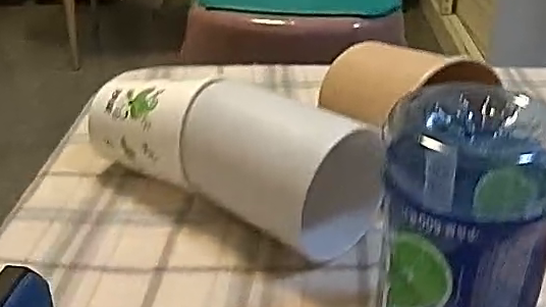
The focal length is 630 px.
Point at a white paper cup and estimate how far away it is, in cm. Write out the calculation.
Position in the image: (298, 172)
Edges: (261, 228), (303, 104)
Apparent span = sqrt((303 - 261)^2 + (228 - 104)^2) = 131 px
Physical span ≈ 6.5 cm
Distance from the camera = focal length * physical span / apparent span = 630 * 6.5 / 131 = 31.3 cm
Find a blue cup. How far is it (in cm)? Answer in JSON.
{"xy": [480, 159], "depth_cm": 19.9}
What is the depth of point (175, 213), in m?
0.350
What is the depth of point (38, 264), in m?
0.299
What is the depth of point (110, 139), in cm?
36.6
